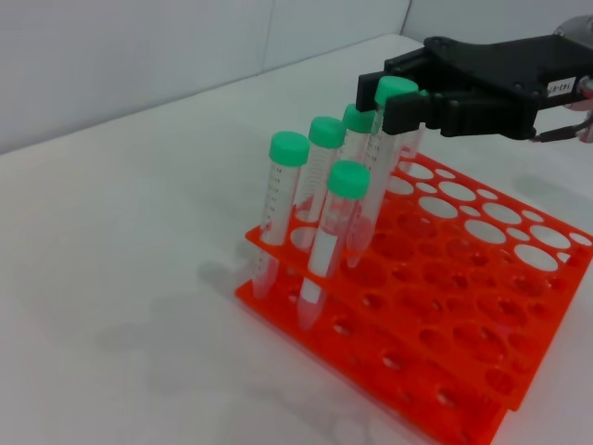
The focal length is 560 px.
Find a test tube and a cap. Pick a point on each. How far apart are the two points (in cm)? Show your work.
Test tube: at (289, 147), depth ≈ 28.7 cm
Cap: at (348, 178), depth ≈ 27.6 cm
Gap in the image plane ≈ 3.3 cm
Depth gap = 28.7 - 27.6 = 1.1 cm
Distance = √(gap in the image plane² + depth gap²) = √(3.3² + 1.1²) = 3.5 cm
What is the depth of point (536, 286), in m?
0.37
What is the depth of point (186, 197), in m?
0.44
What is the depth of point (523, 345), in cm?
31.2
